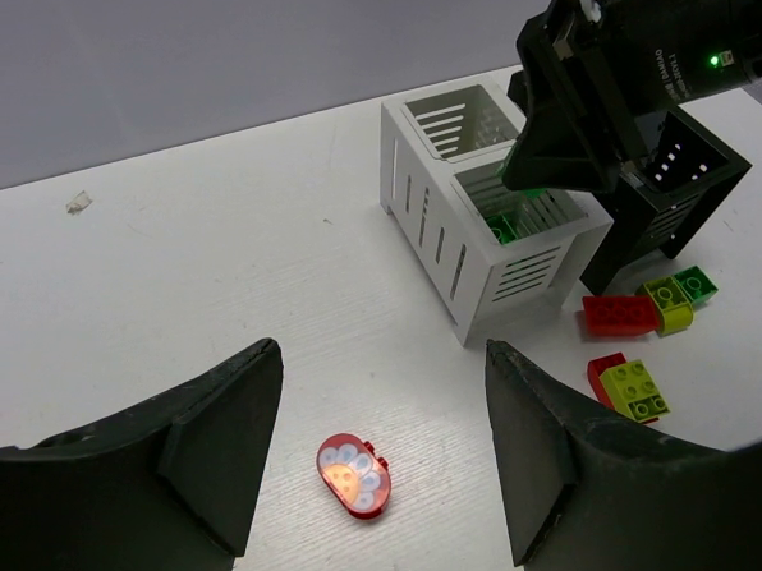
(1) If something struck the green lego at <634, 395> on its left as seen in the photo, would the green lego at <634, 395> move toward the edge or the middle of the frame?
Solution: the edge
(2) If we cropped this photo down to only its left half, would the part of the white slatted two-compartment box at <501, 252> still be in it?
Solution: no
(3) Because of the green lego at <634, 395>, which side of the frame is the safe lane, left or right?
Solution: left
